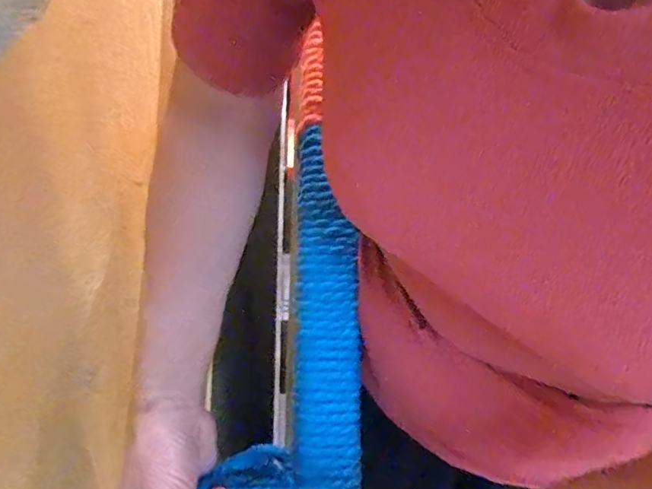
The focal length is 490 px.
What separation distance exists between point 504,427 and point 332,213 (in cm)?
19.5

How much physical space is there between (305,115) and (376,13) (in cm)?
18.0

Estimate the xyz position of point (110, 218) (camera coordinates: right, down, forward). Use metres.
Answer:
(-0.220, -0.026, 0.508)

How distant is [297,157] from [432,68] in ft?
0.62

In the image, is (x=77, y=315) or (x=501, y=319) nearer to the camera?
(x=501, y=319)

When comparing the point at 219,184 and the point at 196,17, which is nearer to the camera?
the point at 196,17

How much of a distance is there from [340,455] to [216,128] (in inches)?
10.00

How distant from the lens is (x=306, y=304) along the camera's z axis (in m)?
0.39

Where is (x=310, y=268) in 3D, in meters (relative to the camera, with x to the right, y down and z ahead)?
(-0.012, 0.019, 0.390)

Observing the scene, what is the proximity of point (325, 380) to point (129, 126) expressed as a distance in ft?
1.25

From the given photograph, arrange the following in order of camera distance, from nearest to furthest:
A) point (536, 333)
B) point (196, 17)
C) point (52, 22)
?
point (536, 333) < point (196, 17) < point (52, 22)

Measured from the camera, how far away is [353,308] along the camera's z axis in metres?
0.38

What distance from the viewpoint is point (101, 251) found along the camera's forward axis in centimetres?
48.2

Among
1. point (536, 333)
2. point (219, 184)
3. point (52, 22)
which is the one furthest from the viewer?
point (52, 22)

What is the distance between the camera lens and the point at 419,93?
0.25 meters

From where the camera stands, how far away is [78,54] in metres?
0.46

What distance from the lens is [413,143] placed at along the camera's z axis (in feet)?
0.84

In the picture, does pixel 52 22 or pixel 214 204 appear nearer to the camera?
pixel 214 204

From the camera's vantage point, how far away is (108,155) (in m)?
0.51

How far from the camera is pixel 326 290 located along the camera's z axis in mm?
386

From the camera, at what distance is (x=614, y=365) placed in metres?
0.22

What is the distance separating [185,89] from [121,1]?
320mm

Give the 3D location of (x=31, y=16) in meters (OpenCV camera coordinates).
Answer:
(-0.234, -0.181, 0.393)
